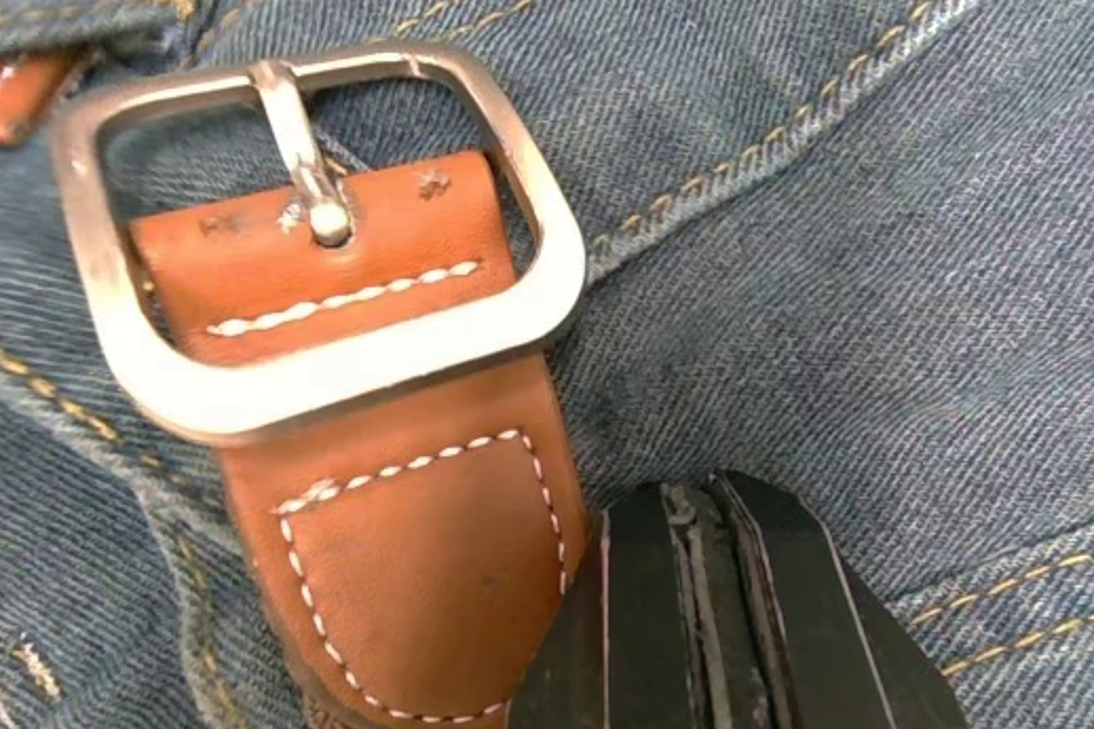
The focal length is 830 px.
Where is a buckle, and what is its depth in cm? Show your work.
Position in the image: (220, 406)
Endpoints: (86, 294), (537, 149)
Size in the image = sqrt((537 - 86)^2 + (294 - 149)^2) = 474 px
Real size ≈ 4.9 cm
Distance from the camera = focal length * real size / size in the image = 830 * 4.9 / 474 = 8.6 cm
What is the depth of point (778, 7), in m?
0.104
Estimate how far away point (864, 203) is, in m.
0.102
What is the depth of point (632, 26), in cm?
10.6
